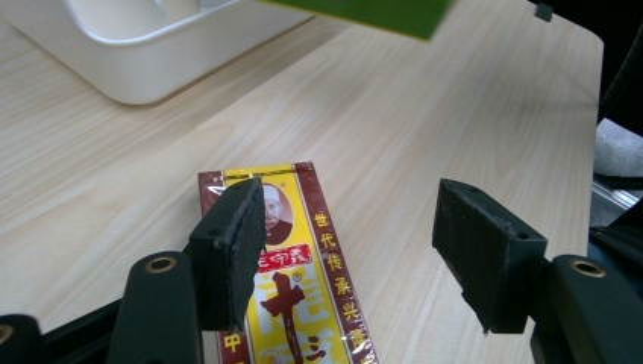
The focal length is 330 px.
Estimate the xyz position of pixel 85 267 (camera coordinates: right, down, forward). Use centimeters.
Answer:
(-10.6, 3.8, 14.7)

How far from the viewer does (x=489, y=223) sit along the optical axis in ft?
0.248

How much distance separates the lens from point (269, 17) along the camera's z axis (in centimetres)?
24.0

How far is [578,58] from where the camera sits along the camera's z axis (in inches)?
15.11

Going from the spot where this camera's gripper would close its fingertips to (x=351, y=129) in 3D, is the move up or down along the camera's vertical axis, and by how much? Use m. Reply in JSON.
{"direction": "up", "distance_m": 0.045}

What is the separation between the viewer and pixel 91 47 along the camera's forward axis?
16.5 cm

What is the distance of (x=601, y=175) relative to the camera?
48.62 inches

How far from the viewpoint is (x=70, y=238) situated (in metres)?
0.152

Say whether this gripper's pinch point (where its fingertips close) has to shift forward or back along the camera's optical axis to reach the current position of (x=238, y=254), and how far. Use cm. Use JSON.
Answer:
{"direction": "back", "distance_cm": 3.9}

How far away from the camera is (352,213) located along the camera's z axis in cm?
19.5

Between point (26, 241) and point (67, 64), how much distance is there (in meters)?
0.111

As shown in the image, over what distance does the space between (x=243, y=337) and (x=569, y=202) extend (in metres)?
0.248

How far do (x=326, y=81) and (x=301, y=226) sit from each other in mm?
144

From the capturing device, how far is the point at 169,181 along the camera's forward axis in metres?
0.180

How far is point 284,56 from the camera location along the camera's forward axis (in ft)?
0.865

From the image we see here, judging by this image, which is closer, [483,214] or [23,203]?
[483,214]

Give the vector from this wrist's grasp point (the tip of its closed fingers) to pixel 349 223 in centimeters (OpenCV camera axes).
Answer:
(0.7, 1.6, 7.7)

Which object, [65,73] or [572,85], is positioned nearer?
[65,73]

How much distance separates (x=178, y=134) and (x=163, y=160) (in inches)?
0.81

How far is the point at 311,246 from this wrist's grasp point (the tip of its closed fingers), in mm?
45

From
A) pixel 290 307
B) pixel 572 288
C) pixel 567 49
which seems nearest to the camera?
pixel 572 288

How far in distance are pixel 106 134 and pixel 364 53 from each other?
8.27 inches

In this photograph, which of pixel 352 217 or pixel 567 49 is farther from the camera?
pixel 567 49

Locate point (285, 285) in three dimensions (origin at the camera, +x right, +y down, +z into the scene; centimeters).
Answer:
(-1.5, 4.3, 13.8)

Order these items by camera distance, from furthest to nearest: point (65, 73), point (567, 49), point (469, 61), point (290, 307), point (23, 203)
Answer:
point (567, 49) → point (469, 61) → point (65, 73) → point (23, 203) → point (290, 307)

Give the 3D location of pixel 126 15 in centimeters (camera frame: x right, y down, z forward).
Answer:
(-14.6, -12.5, 24.5)

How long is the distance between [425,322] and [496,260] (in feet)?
0.362
